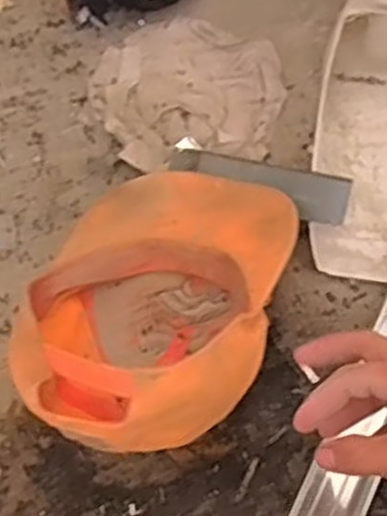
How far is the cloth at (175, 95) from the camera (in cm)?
68.8
